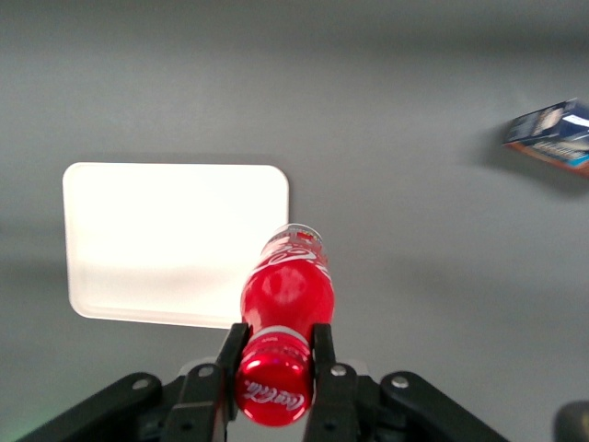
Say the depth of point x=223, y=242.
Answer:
0.577 m
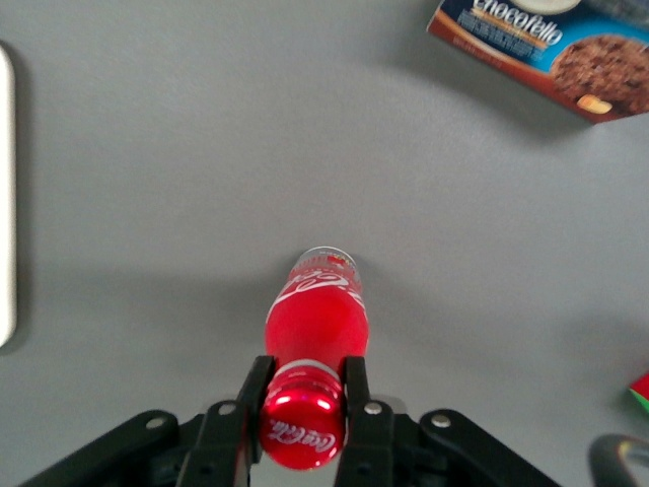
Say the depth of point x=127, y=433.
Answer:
0.098 m
